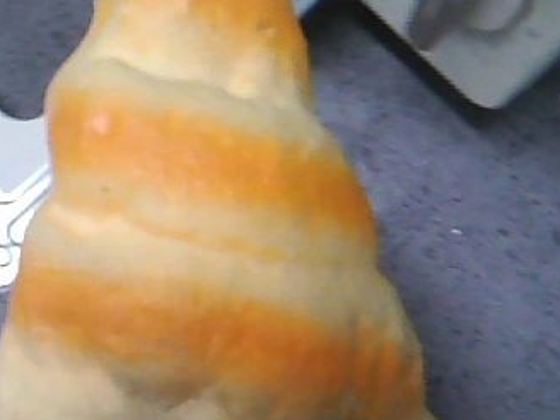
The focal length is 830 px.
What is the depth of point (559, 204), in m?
0.313
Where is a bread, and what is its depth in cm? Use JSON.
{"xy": [205, 313], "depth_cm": 11.2}
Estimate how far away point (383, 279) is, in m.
0.135
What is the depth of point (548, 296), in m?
0.307
